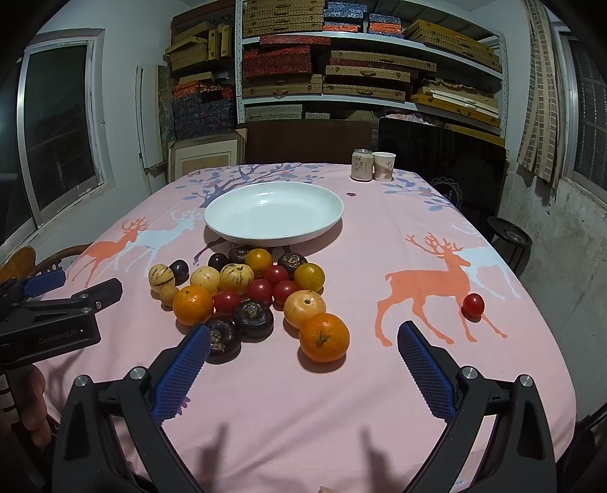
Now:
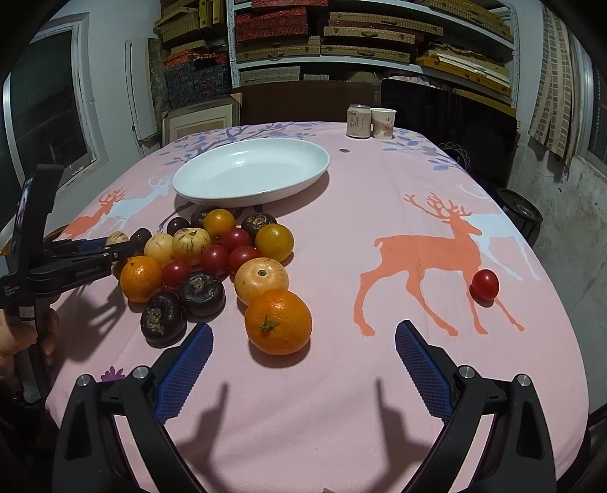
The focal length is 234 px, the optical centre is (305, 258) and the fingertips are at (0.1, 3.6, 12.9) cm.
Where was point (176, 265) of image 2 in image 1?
[227, 295]
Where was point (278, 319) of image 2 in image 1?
[329, 333]
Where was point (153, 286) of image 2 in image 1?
[207, 312]
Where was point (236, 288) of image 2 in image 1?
[286, 313]
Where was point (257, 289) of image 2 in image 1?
[305, 314]
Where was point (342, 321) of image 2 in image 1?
[367, 336]
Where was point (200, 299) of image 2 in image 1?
[256, 323]
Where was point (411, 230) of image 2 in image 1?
[413, 265]
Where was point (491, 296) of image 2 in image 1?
[478, 314]
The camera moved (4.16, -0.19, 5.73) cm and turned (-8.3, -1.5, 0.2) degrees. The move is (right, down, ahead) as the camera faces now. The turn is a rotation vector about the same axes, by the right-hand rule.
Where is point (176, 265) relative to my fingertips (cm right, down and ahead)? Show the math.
Same point in image 1: (227, 295)
Lens distortion: too large to triangulate
Depth by eye ≈ 19.3 cm
Right of the camera ≈ -11.9 cm
Down from the camera ≈ 0.6 cm
From the fingertips = (right, down, depth) - fingertips = (-11.9, 0.6, 19.3) - (0.1, 3.6, 12.9) = (-12.0, -3.0, 6.4) cm
Is that point where the fingertips would close? no
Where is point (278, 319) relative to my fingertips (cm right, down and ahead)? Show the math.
Same point in image 1: (329, 333)
Lens distortion: small
Corrected for the turn = (329, 333) rotated by (8.3, 1.5, -0.2) degrees = (334, 297)
Shift in x = 334 - 278 = 56 px
Pixels from centre = 334 - 305 = 29 px
Depth = (focal length × move right - pixels from centre × move ahead) / shift = (234 × 4.16 - 29 × 5.73) / 56 = (973.44 - 166.17) / 56 = 807.27 / 56 = 14.4 cm
Right of the camera = (x - centre x) × depth / focal length = (278 - 305) × 14.4 / 234 = -1.7 cm
Down from the camera = (y - centre y) × depth / focal length = (319 - 258) × 14.4 / 234 = 3.8 cm
From the fingertips = (right, down, depth) - fingertips = (-1.7, 3.8, 14.4) - (0.1, 3.6, 12.9) = (-1.8, 0.2, 1.5) cm
Is that point where the fingertips would close? maybe
